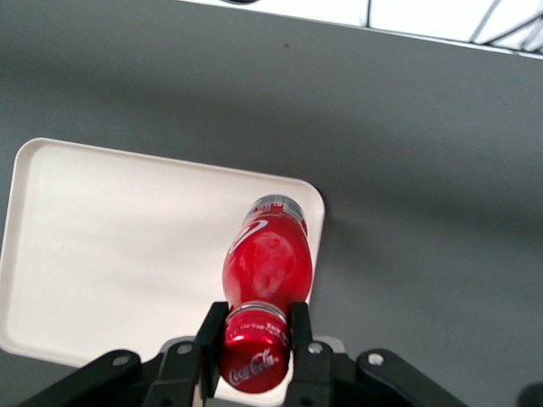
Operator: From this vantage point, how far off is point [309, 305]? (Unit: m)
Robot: 0.416 m
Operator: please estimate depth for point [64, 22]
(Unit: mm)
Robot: 438 mm
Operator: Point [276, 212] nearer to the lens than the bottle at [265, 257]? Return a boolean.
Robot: False
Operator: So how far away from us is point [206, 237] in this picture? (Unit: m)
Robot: 0.424 m
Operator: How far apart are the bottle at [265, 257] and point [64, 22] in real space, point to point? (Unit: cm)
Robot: 45.1 cm
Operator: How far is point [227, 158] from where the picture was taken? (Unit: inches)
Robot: 16.6 in
